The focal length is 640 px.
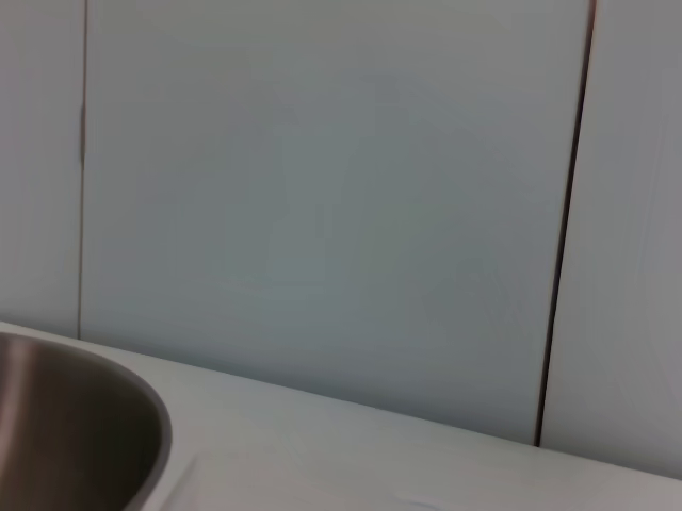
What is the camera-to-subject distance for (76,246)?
573 mm

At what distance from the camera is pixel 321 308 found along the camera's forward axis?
488mm

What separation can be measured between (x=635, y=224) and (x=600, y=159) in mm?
45

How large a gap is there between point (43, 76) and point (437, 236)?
0.373 m

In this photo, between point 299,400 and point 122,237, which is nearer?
point 299,400

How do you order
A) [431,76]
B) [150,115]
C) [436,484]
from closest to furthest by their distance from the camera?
[436,484] → [431,76] → [150,115]

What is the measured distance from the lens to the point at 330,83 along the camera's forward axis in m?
0.461

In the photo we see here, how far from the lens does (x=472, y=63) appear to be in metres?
0.421

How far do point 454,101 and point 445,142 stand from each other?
0.027m

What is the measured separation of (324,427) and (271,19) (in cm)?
29.3

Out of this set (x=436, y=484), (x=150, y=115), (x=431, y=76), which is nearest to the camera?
(x=436, y=484)

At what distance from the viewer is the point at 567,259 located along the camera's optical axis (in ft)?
1.356

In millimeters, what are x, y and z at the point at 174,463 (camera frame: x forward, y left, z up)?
(358, 96, -114)

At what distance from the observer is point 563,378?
425 millimetres

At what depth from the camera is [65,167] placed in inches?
22.26

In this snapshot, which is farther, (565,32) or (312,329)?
(312,329)

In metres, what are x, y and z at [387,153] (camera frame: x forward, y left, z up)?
(0.452, -0.027, 0.072)

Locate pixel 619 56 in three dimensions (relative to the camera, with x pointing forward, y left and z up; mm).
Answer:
(387, -161, 119)

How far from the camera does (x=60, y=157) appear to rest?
0.566 metres

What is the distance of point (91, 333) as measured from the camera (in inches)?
22.82

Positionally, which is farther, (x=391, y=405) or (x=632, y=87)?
(x=391, y=405)

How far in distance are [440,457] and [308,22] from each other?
0.309 meters

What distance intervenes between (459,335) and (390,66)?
0.192 meters
